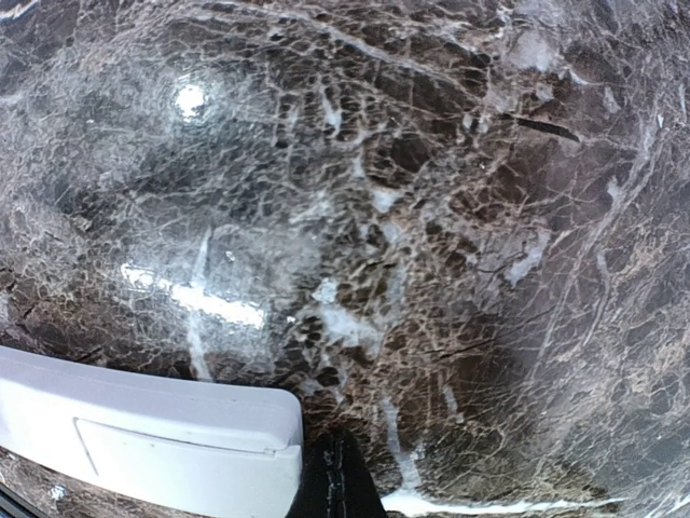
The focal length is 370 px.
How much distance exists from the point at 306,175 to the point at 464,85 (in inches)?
1.61

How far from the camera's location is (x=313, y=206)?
0.266 feet

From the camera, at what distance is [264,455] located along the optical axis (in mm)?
72

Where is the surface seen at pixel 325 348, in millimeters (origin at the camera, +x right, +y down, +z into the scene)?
(-2, 21, 88)

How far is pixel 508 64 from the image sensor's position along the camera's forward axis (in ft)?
0.23

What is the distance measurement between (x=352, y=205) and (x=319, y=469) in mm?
59

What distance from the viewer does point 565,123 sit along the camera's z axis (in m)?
0.07

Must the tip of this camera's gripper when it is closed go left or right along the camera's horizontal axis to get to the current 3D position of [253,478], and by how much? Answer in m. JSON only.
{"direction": "left", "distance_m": 0.019}

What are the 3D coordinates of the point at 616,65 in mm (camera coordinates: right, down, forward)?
(73, -50, 67)

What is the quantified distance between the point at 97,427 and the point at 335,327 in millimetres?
68

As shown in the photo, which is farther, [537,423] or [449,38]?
[537,423]

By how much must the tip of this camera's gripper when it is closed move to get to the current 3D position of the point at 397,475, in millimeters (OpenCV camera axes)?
(18, 13, 3)

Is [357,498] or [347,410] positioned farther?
[347,410]

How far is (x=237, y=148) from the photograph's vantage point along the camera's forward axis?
0.259 feet

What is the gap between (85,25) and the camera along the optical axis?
7.3 cm

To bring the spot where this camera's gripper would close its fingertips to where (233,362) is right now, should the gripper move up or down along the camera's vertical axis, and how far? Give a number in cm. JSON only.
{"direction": "up", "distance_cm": 2.5}

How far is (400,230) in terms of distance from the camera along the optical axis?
0.265 ft

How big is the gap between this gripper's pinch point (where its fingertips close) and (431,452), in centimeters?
2.8

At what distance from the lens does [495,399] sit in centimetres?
8.9

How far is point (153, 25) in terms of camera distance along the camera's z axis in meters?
0.07

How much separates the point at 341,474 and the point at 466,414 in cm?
4.0

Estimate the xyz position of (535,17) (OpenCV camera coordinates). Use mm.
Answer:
(48, -58, 67)

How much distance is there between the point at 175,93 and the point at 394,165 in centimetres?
5.5
